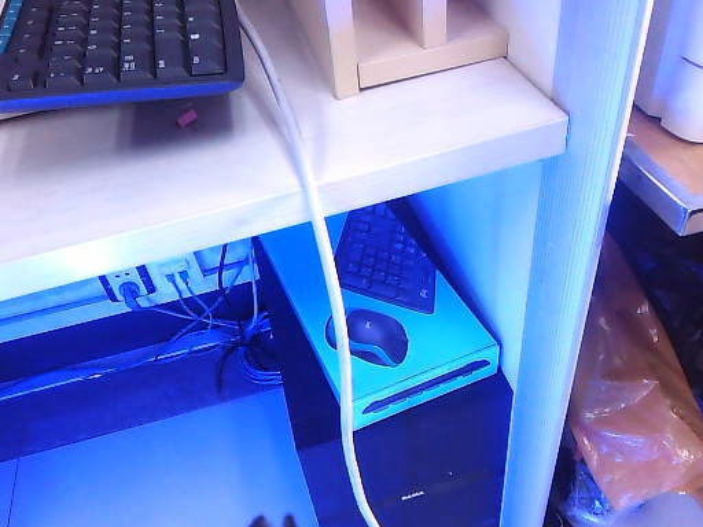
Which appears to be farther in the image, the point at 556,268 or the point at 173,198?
the point at 556,268

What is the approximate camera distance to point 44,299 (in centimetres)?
119.4

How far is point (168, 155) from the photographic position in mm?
392

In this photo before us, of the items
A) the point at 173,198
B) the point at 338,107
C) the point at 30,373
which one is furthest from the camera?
the point at 30,373

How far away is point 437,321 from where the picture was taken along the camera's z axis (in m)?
0.611

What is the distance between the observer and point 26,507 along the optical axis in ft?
3.421

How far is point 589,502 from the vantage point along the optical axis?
0.812 metres

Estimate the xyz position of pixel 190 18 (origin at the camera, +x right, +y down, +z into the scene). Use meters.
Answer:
(-0.098, -0.149, 0.383)

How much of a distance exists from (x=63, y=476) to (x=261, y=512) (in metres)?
0.372

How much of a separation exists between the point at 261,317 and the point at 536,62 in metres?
0.963

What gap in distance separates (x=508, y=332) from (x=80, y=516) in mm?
829

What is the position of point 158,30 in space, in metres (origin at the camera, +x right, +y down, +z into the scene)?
(-0.114, -0.137, 0.371)

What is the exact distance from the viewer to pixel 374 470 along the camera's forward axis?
0.629 meters

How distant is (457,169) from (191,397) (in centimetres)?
94.2

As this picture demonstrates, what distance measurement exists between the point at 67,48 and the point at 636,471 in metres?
0.712

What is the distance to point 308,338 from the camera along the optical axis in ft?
2.185

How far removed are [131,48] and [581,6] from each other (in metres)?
0.246

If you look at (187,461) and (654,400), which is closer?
(654,400)

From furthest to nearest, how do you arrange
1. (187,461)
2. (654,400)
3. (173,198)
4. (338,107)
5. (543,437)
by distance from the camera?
(187,461) > (654,400) > (543,437) > (338,107) > (173,198)

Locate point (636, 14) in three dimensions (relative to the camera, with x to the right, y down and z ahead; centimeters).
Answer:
(13.7, -12.0, 30.9)

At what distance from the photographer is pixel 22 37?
36.2 cm

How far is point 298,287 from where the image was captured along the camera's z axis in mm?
692
